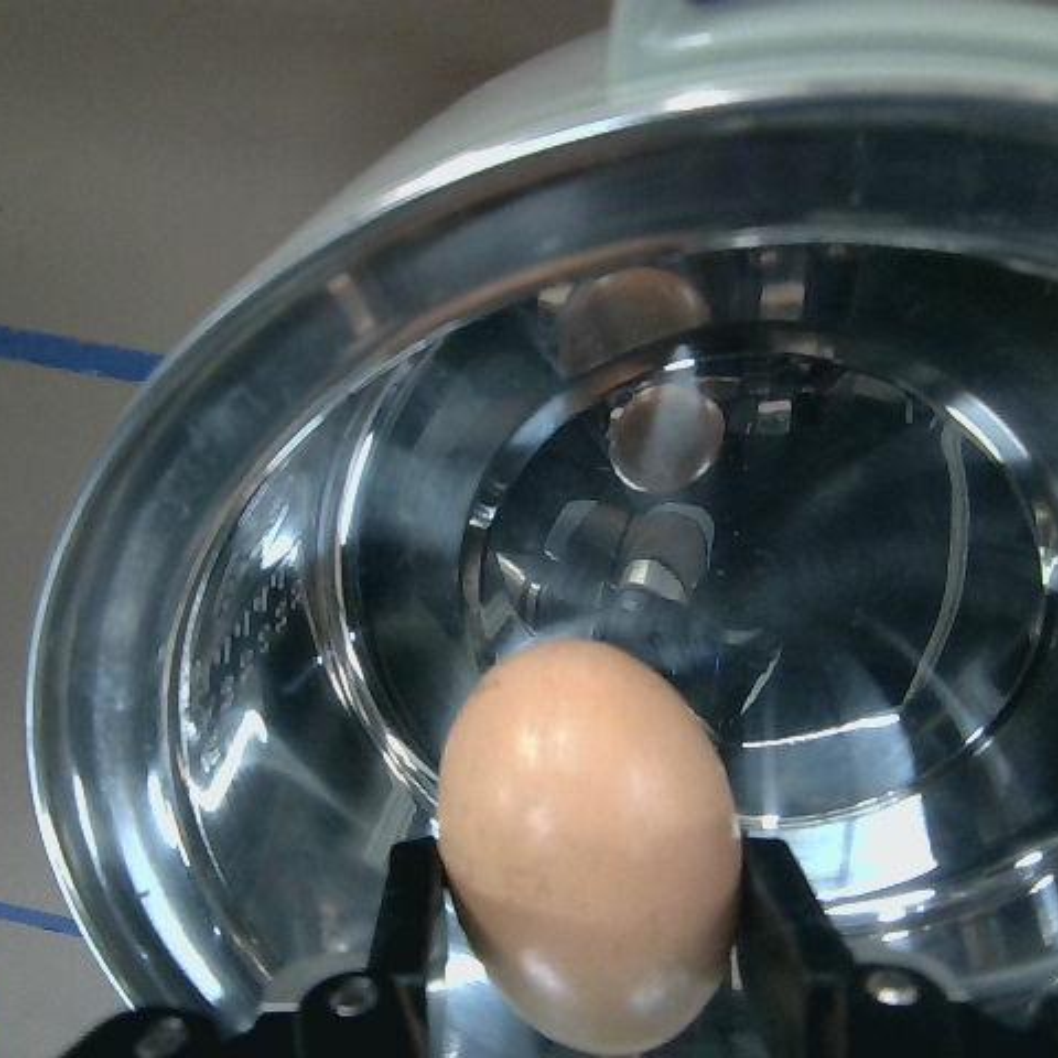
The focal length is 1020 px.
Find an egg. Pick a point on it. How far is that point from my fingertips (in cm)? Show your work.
Where the fingertips would meet: at (587, 898), depth ≈ 16.0 cm
Egg: at (587, 816), depth ≈ 13.9 cm
Forward = object depth - fingertip depth = 13.9 - 16.0 = -2.1 cm
Right of the fingertips ≈ -0.2 cm
Down from the fingertips ≈ -1.9 cm
Distance = √(forward² + right² + down²) = √((-2.1)² + (-0.2)² + (-1.9)²) = 2.8 cm
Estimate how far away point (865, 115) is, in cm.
11.0
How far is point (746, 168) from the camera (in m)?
0.116
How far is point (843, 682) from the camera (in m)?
0.255
